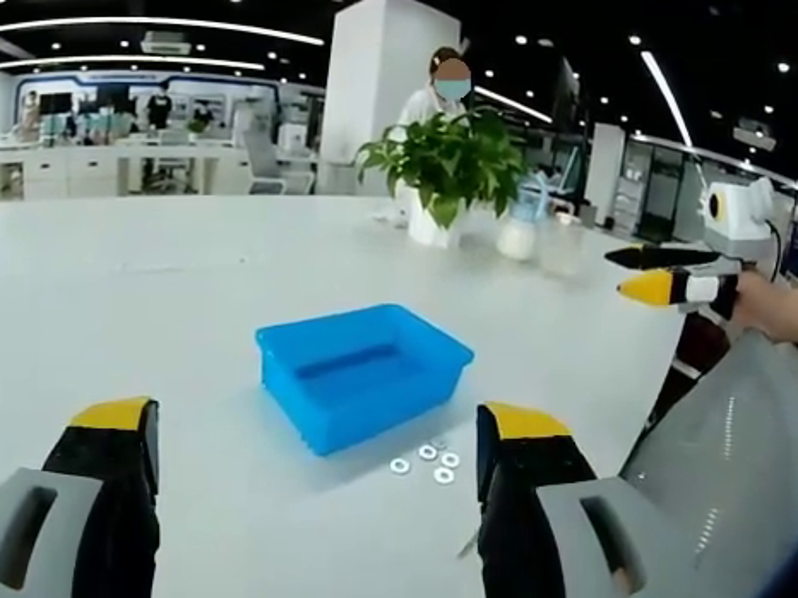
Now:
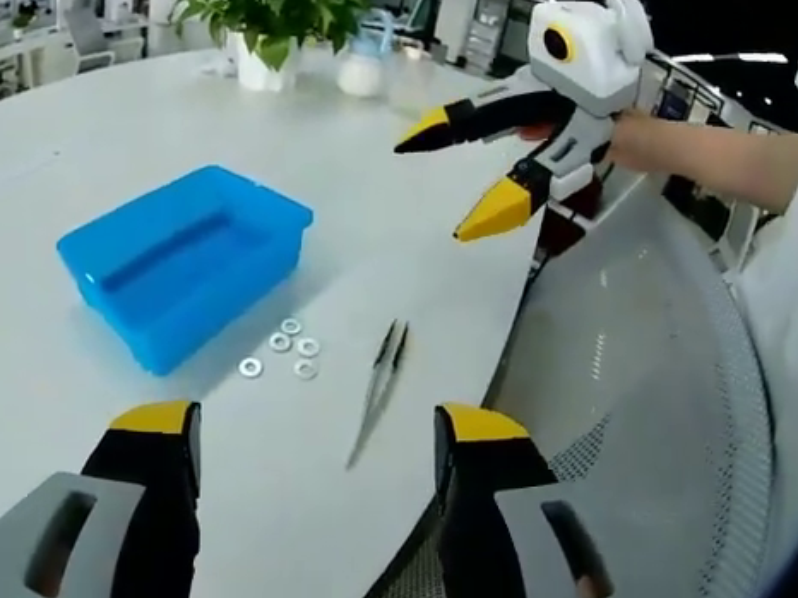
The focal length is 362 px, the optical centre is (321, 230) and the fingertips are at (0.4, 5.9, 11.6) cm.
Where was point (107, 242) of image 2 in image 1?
[300, 342]
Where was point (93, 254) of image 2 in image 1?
[288, 348]
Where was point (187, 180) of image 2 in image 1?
[371, 311]
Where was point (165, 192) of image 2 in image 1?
[352, 316]
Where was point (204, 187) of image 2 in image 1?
[383, 320]
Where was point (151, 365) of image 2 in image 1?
[316, 446]
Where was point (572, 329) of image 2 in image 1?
[666, 487]
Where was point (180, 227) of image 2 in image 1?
[359, 347]
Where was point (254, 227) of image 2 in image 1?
[418, 360]
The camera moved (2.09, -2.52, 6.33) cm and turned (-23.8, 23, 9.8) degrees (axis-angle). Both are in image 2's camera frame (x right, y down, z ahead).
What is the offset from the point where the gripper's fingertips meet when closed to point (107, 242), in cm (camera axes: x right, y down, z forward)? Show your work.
Match in image 1: (300, 342)
Lens distortion: too large to triangulate
Depth ≈ 24.8 cm
Right of the camera ≈ -16.8 cm
Down from the camera ≈ 0.9 cm
Offset = (right, down, depth) - fingertips = (-16.8, 0.9, 24.8) - (0.4, 5.9, 11.6) = (-17.2, -5.0, 13.2) cm
Between the fingers? no
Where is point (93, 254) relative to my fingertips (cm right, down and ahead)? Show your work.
Match in image 1: (288, 348)
Lens distortion: too large to triangulate
Depth ≈ 24.0 cm
Right of the camera ≈ -17.7 cm
Down from the camera ≈ 1.8 cm
Offset = (right, down, depth) - fingertips = (-17.7, 1.8, 24.0) - (0.4, 5.9, 11.6) = (-18.1, -4.1, 12.4) cm
Between the fingers? no
